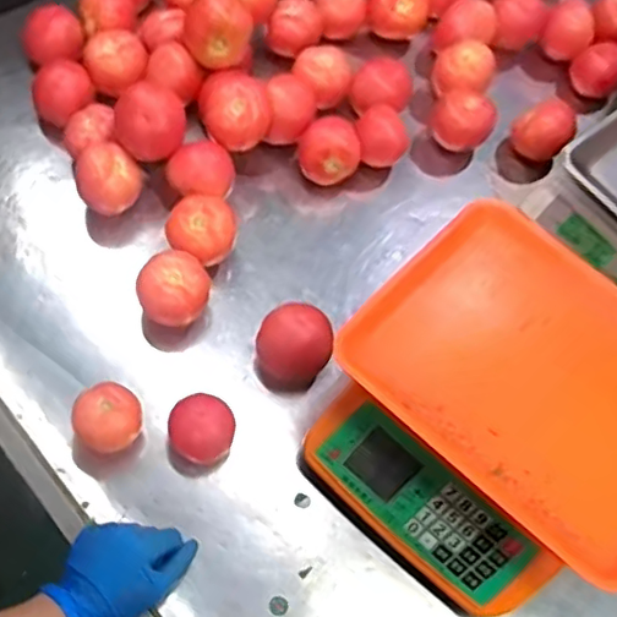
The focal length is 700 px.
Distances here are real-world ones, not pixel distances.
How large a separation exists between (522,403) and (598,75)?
47.3cm

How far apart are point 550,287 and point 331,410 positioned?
22.1cm

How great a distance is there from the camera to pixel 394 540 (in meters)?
0.612

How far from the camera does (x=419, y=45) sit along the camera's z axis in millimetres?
953

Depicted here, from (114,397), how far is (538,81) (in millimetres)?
666

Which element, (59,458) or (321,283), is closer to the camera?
(59,458)

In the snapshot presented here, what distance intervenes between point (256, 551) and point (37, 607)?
0.204 metres

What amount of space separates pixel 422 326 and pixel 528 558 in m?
0.211

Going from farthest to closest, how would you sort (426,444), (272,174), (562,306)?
(272,174), (562,306), (426,444)

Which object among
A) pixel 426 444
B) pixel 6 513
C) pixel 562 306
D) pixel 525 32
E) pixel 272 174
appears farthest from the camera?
pixel 6 513

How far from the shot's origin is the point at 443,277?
2.123ft

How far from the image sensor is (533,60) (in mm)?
962

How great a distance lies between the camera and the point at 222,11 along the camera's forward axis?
77.7 cm

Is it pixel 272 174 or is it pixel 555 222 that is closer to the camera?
pixel 555 222

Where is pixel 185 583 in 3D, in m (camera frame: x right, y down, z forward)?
(-0.110, 0.249, 0.592)

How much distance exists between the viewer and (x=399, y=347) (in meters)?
0.607

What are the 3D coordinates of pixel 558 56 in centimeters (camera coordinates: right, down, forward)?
(28.6, -28.6, 94.4)

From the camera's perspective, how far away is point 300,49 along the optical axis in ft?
2.845

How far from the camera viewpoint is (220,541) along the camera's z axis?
2.003 ft

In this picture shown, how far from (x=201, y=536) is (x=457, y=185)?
0.492 m

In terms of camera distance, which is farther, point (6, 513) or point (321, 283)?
point (6, 513)

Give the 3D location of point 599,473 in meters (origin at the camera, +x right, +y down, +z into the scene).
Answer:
(0.230, 0.135, 0.585)

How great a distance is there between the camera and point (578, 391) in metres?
0.626
